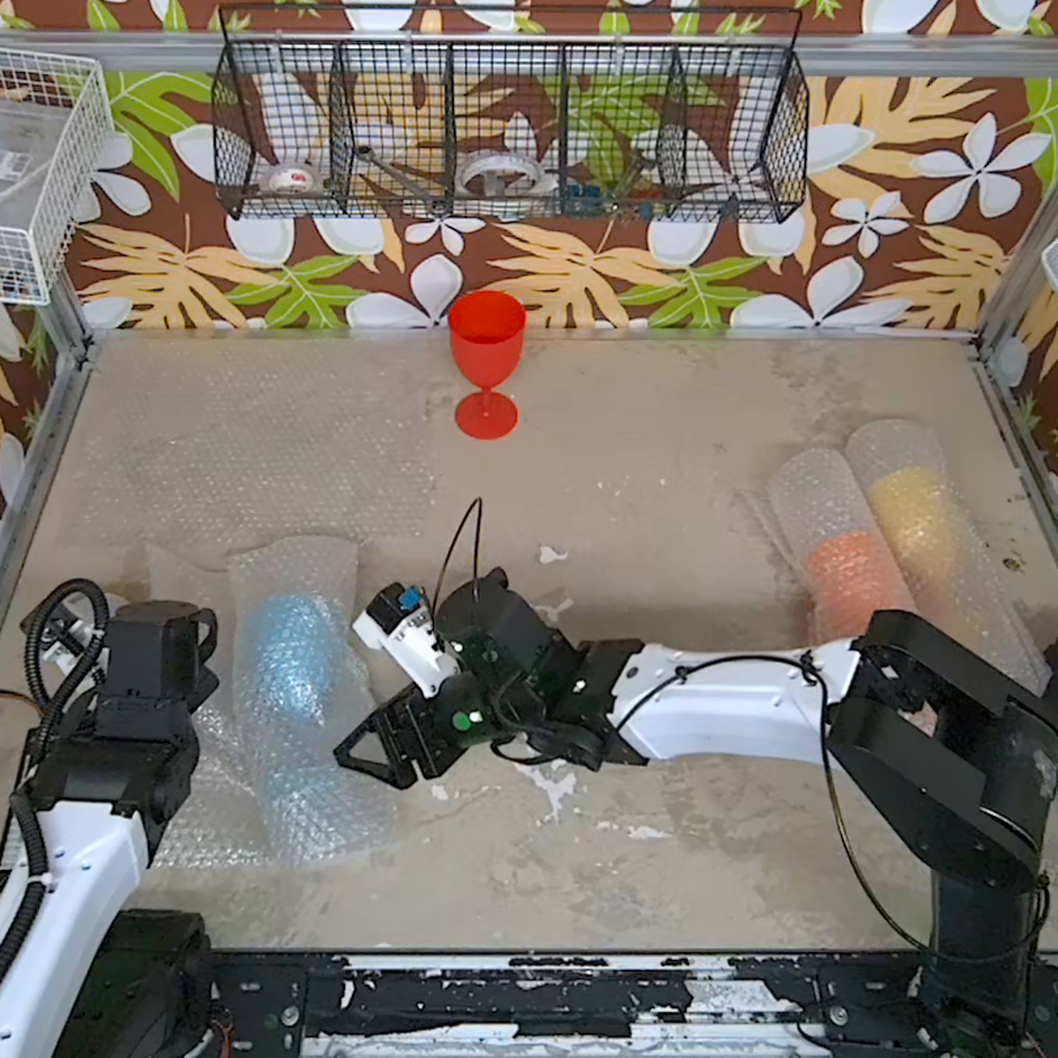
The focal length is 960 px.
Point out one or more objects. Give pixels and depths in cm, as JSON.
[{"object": "red wine glass", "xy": [487, 326], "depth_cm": 101.5}, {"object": "white tape roll in basket", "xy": [485, 174], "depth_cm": 97.9}, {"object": "black wire basket", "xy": [369, 110], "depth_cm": 99.5}, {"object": "bubble wrapped yellow glass", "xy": [947, 574], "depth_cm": 91.7}]
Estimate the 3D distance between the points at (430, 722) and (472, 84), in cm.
62.1
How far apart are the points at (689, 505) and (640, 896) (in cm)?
41.7
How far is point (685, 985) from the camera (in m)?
0.775
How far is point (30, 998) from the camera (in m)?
0.465
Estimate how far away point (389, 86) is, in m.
0.958
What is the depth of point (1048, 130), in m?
1.042
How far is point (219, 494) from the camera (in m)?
1.071
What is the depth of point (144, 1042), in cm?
61.4
